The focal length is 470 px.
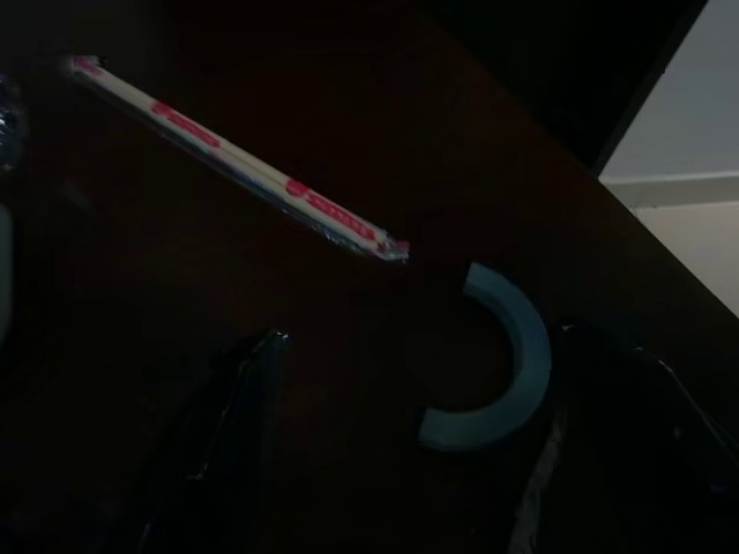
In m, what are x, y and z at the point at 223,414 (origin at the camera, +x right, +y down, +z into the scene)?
(-0.024, 0.022, 0.073)

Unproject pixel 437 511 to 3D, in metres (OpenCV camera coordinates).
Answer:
(0.017, 0.064, 0.129)

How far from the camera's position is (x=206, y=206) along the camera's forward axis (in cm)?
18.4

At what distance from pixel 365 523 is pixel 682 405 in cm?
8.9

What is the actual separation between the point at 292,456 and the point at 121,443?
1.95 inches

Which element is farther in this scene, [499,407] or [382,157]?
[382,157]

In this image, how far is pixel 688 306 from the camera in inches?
6.55

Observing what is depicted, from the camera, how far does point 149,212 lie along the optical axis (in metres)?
0.180

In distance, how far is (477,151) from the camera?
0.208 metres

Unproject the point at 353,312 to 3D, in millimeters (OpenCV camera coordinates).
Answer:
(-7, 12, 161)

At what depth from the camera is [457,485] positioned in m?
0.132

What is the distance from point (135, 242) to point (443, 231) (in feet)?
0.380

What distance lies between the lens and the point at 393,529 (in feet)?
0.413

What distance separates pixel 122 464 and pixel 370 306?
8.7 centimetres

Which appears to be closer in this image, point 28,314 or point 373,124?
point 28,314

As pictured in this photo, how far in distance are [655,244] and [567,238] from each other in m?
0.033

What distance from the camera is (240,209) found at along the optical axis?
0.603 ft

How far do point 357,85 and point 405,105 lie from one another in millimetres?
27

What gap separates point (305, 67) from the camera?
0.780 feet

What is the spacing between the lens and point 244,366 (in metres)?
0.085
